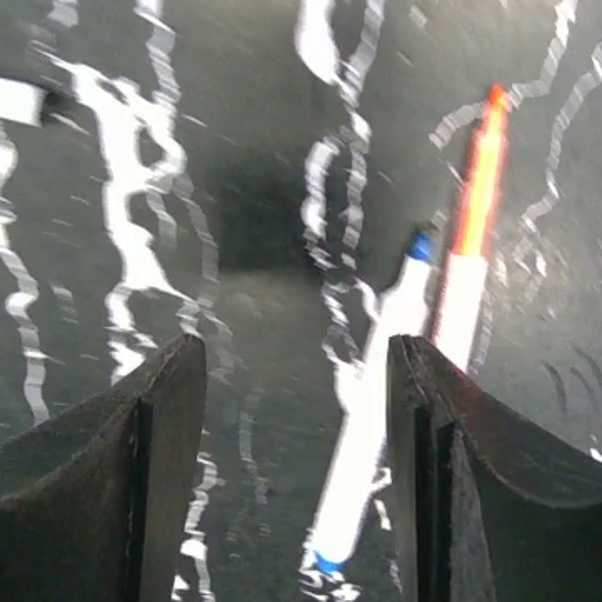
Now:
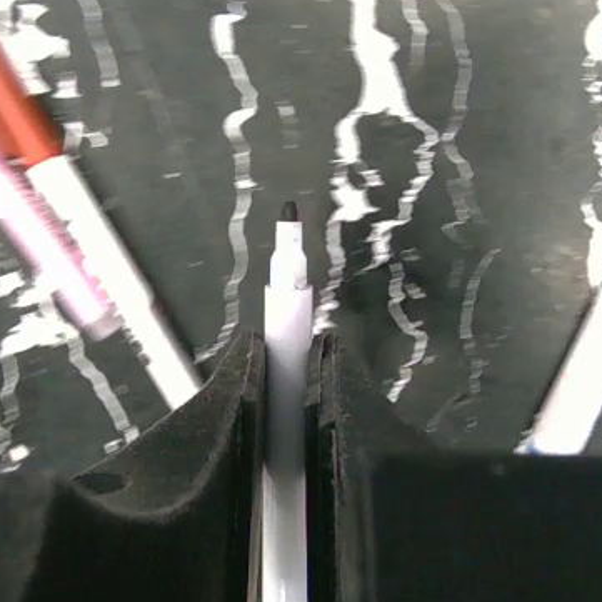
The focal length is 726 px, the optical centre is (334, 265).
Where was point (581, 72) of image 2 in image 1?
[304, 244]
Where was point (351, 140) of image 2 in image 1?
[122, 312]
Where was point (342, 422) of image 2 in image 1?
on the gripper
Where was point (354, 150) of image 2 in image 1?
[127, 320]
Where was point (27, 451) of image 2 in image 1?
out of view
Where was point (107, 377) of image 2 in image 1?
out of view
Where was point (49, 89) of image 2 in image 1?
out of view
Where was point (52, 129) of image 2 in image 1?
out of view
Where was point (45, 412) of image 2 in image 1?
out of view
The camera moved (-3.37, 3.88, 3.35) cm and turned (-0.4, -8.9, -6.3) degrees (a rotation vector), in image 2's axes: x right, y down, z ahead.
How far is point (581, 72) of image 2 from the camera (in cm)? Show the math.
Same point in image 1: (304, 244)
Lens distortion: small
Without the rotation = (304, 244) rotated by (0.4, 8.9, 6.3) degrees = (420, 242)
Disparity in y = 242 − 72 = 170 px
Pixels from centre = 242 − 265 = -23 px
Depth = (focal length × move down − pixels from centre × move ahead) ÷ disparity = (726 × 3.88 − (-23) × 3.35) ÷ 170 = (2816.88 − (-77.05)) ÷ 170 = 2893.93 ÷ 170 = 17.0 cm
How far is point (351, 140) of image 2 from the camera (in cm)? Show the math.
Same point in image 1: (122, 312)
Lens distortion: small
Without the rotation = (122, 312) rotated by (0.4, 8.9, 6.3) degrees = (236, 289)
Disparity in y = 289 − 140 = 149 px
Pixels from centre = 289 − 265 = 24 px
Depth = (focal length × move down − pixels from centre × move ahead) ÷ disparity = (726 × 3.88 − 24 × 3.35) ÷ 149 = (2816.88 − 80.4) ÷ 149 = 2736.48 ÷ 149 = 18.4 cm
